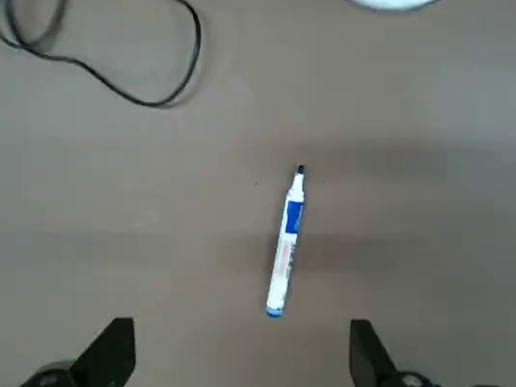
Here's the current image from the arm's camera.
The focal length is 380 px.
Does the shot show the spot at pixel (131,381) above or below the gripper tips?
below
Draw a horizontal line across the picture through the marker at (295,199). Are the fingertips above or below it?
below
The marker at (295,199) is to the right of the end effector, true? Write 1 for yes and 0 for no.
1
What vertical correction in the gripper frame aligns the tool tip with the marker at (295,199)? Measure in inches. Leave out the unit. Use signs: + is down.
-1.3
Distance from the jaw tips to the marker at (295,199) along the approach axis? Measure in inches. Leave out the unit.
6.5
